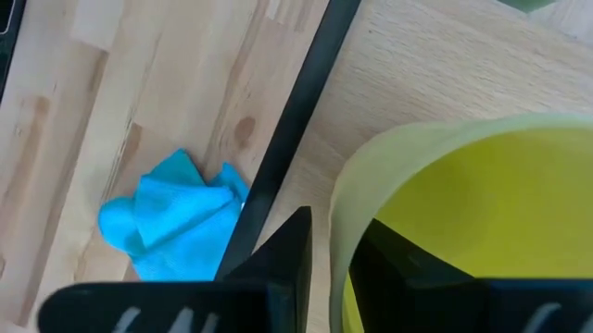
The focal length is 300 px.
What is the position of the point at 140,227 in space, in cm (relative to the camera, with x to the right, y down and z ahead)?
(-15.5, 5.6, 28.3)

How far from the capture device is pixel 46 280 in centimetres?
34.0

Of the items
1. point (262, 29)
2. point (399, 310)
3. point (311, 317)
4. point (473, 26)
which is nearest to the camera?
point (399, 310)

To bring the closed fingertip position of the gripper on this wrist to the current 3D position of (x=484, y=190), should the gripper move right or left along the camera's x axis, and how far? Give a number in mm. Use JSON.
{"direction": "right", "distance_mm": 74}

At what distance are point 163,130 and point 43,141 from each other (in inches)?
5.29

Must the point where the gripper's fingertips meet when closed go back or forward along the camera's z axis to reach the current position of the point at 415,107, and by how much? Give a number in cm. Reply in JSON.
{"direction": "forward", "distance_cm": 3.8}

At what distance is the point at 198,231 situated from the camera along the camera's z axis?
0.29 m

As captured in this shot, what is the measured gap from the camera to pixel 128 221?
29.0 cm

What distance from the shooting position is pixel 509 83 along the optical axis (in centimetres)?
14.3

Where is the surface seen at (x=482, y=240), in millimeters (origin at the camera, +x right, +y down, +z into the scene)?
(87, 35, 144)

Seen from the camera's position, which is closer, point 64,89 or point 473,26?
point 473,26

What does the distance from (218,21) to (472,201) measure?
0.880ft

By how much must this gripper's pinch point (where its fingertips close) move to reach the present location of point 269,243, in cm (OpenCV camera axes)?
(-1.9, 0.0, -3.6)

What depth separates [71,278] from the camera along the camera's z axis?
33.8cm

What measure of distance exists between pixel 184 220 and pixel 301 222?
0.23 m

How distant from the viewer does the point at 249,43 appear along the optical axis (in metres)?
0.29

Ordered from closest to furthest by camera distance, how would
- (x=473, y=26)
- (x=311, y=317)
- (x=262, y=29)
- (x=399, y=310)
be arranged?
(x=399, y=310) → (x=473, y=26) → (x=311, y=317) → (x=262, y=29)

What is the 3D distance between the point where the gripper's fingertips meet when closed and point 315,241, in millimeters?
54

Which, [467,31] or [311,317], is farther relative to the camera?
[311,317]

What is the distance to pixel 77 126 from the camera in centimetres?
31.1

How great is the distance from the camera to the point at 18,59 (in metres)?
0.30

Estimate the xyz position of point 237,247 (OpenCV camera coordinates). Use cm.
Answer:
(-2.9, 3.5, 13.0)

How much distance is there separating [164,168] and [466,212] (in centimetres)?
26.8

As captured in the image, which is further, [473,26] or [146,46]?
[146,46]

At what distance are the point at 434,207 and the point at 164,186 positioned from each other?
237mm

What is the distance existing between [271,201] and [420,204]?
78 mm

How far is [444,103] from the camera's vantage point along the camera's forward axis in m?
0.15
